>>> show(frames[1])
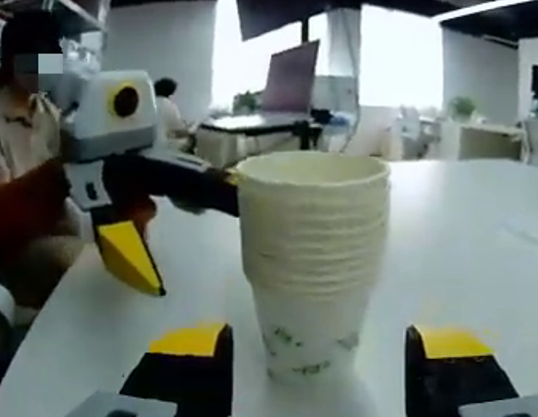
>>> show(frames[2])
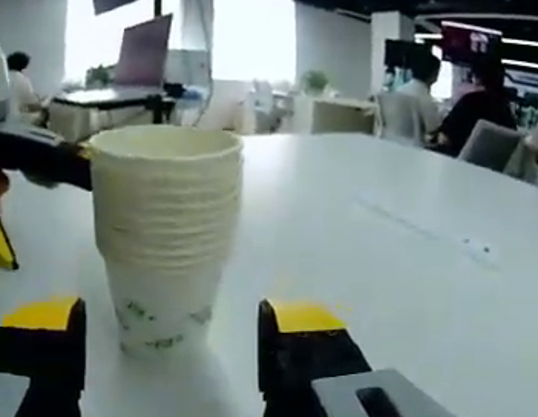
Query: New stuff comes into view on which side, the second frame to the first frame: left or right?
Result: Left.
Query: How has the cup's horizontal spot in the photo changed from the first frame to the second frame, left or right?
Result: Left.
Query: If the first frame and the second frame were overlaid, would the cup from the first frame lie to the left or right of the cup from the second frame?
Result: Right.
